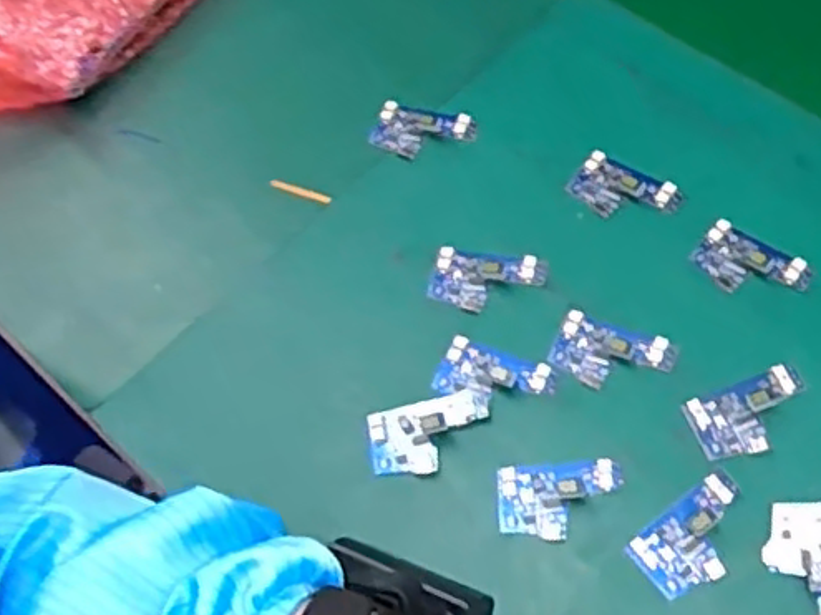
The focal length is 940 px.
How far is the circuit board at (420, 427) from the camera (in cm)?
45.4
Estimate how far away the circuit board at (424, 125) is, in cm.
54.5
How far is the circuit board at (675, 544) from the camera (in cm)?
42.4
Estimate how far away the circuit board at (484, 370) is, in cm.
46.8
